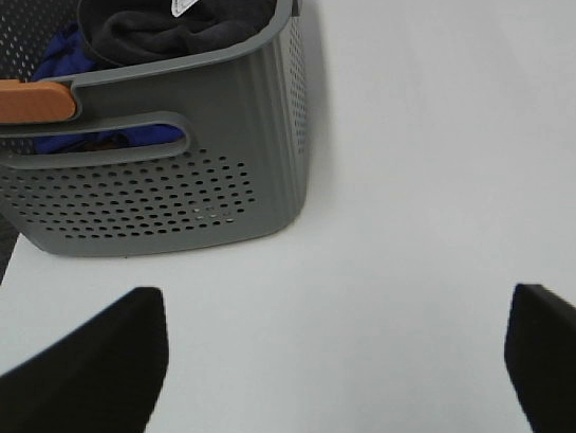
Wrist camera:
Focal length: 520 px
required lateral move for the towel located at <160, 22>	left
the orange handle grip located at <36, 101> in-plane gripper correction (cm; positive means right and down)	(-15.7, -1.5)
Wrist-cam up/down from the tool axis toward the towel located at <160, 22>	up
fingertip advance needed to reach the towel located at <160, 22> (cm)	37.6
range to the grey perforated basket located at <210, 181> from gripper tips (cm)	26.6
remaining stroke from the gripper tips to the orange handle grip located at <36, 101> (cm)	17.8
